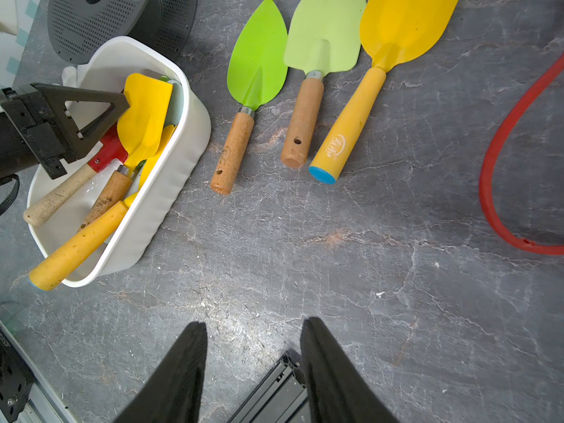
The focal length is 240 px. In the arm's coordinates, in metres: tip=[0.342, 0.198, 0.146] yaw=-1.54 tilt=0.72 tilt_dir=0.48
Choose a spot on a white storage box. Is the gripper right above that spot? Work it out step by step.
White storage box: pixel (123, 56)
Spot straight below the gripper: (308, 288)
Error right in the picture ≈ -0.195 m
Error up in the picture ≈ 0.239 m
Picture right, in the arm's axes = (cos(yaw), sin(yaw)) = (cos(-1.54), sin(-1.54)) = (0.031, -1.000)
Picture up, in the arm's axes = (-sin(yaw), cos(yaw)) = (1.000, 0.031)
Move = error right × picture right + error up × picture up = -0.195 × (0.031, -1.000) + 0.239 × (1.000, 0.031) = (0.233, 0.202) m
Goal = tip + move = (0.342, 0.198) + (0.233, 0.202) = (0.575, 0.400) m
Distance to move = √(0.233² + 0.202²) = 0.308 m
Lined up (within 0.02 m)? 0.308 ≥ 0.02, so no
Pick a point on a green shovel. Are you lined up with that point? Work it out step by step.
Green shovel: pixel (257, 69)
Spot straight below the gripper: (308, 288)
Error right in the picture ≈ -0.045 m
Error up in the picture ≈ 0.215 m
Picture right, in the arm's axes = (cos(yaw), sin(yaw)) = (cos(-1.54), sin(-1.54)) = (0.031, -1.000)
Picture up, in the arm's axes = (-sin(yaw), cos(yaw)) = (1.000, 0.031)
Move = error right × picture right + error up × picture up = -0.045 × (0.031, -1.000) + 0.215 × (1.000, 0.031) = (0.214, 0.052) m
Goal = tip + move = (0.342, 0.198) + (0.214, 0.052) = (0.556, 0.250) m
Distance to move = √(0.214² + 0.052²) = 0.220 m
Lined up (within 0.02 m)? 0.220 ≥ 0.02, so no
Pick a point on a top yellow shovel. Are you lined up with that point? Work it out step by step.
Top yellow shovel: pixel (403, 27)
Spot straight below the gripper: (308, 288)
Error right in the picture ≈ 0.094 m
Error up in the picture ≈ 0.214 m
Picture right, in the arm's axes = (cos(yaw), sin(yaw)) = (cos(-1.54), sin(-1.54)) = (0.031, -1.000)
Picture up, in the arm's axes = (-sin(yaw), cos(yaw)) = (1.000, 0.031)
Move = error right × picture right + error up × picture up = 0.094 × (0.031, -1.000) + 0.214 × (1.000, 0.031) = (0.217, -0.087) m
Goal = tip + move = (0.342, 0.198) + (0.217, -0.087) = (0.559, 0.111) m
Distance to move = √(0.217² + (-0.087)²) = 0.234 m
Lined up (within 0.02 m)? 0.234 ≥ 0.02, so no
